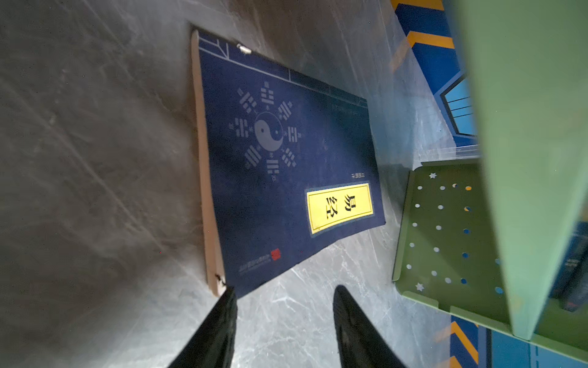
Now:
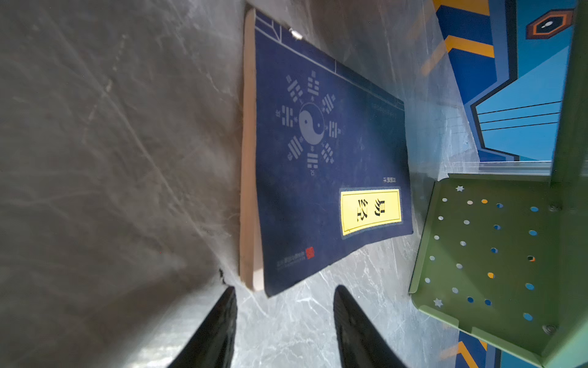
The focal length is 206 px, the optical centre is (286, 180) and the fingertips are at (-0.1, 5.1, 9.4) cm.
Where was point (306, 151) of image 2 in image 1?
[265, 158]
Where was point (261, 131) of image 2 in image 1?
[214, 145]
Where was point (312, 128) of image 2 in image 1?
[269, 136]
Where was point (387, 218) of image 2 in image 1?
[358, 212]
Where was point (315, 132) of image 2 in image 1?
[274, 139]
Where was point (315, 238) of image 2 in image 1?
[280, 239]
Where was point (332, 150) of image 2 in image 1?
[293, 154]
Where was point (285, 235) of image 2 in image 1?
[247, 240]
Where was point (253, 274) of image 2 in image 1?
[217, 281]
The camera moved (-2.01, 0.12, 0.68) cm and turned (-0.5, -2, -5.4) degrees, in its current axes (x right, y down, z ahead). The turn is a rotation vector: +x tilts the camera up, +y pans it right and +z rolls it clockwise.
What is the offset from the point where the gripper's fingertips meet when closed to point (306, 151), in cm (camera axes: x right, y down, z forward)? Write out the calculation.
Same point in image 1: (265, 158)
Lens distortion: small
With the camera's turn undone = (265, 158) rotated by (0.5, 2, 5.4) degrees = (274, 155)
Disparity in x = 274 - 306 = -32 px
Pixels from centre = 274 - 286 = -12 px
Depth = (focal length * move right - pixels from centre * move ahead) / disparity = (206 * (-2.01) - (-12) * 0.68) / (-32) = (-414.06 - (-8.16)) / (-32) = -405.9 / (-32) = 12.7 cm
Right of the camera = (x - centre x) * depth / focal length = (306 - 286) * 12.7 / 206 = 1.2 cm
Down from the camera = (y - centre y) * depth / focal length = (151 - 180) * 12.7 / 206 = -1.8 cm
From the fingertips = (right, down, depth) - fingertips = (1.2, -1.8, 12.7) - (-0.1, 5.1, 9.4) = (1.3, -6.9, 3.3) cm
If I closed now, would that point be between the fingertips? no
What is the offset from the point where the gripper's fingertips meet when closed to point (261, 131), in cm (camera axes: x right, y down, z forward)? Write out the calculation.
Same point in image 1: (214, 145)
Lens distortion: small
With the camera's turn undone = (214, 145) rotated by (0.5, 2, 5.4) degrees = (225, 137)
Disparity in x = 225 - 261 = -36 px
Pixels from centre = 225 - 286 = -61 px
Depth = (focal length * move right - pixels from centre * move ahead) / disparity = (206 * (-2.01) - (-61) * 0.68) / (-36) = (-414.06 - (-41.48)) / (-36) = -372.58 / (-36) = 10.3 cm
Right of the camera ≈ -1.2 cm
Down from the camera ≈ -2.3 cm
From the fingertips = (right, down, depth) - fingertips = (-1.2, -2.3, 10.3) - (-0.1, 5.1, 9.4) = (-1.1, -7.4, 0.9) cm
If I closed now, would that point be between the fingertips? no
